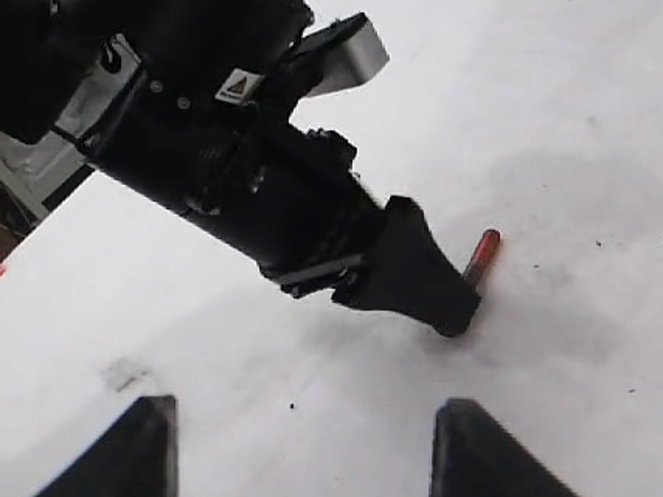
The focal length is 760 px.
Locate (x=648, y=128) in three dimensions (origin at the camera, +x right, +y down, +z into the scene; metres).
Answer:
(0.175, -0.067, 0.431)

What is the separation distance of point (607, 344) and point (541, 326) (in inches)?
1.32

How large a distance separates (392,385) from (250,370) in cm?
10.1

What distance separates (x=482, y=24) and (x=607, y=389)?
14.14 inches

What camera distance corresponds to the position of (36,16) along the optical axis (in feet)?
0.949

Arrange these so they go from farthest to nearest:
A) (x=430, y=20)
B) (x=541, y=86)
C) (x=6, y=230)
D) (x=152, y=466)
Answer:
(x=6, y=230)
(x=430, y=20)
(x=541, y=86)
(x=152, y=466)

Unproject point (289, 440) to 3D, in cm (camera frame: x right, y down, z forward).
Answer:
(-2.2, 10.0, 39.8)

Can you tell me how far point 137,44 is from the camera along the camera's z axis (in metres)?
0.284

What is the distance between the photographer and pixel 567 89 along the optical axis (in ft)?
1.612

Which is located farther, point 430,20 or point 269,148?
point 430,20

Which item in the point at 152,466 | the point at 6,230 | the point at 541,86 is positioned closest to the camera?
the point at 152,466

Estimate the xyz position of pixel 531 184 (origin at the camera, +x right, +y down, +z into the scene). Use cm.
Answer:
(11.6, -3.7, 44.6)

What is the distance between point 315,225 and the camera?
0.320m

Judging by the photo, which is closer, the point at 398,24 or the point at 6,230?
the point at 398,24

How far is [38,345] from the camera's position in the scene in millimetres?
597

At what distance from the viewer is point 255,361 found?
0.456 metres

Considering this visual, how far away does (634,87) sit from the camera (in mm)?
461

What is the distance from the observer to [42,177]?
2.319 metres

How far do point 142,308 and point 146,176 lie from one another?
0.894 ft

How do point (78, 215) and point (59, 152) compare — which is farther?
point (59, 152)

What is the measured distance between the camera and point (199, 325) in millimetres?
509

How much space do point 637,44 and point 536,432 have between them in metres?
0.279

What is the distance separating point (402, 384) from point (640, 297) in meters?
0.120
